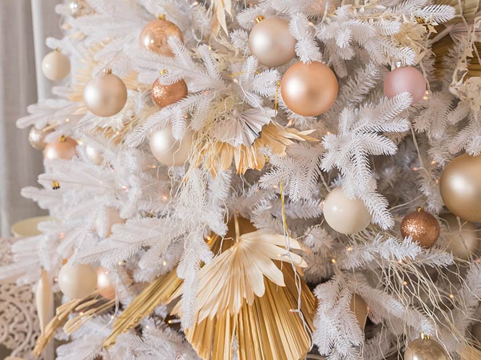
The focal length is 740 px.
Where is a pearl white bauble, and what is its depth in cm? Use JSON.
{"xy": [272, 42], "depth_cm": 102.6}
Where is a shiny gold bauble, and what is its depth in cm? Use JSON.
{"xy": [476, 187], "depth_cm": 100.2}
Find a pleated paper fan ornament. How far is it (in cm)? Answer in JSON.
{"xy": [254, 308], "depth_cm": 111.1}
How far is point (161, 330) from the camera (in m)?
1.24
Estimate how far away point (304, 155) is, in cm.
106.7
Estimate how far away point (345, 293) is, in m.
1.09
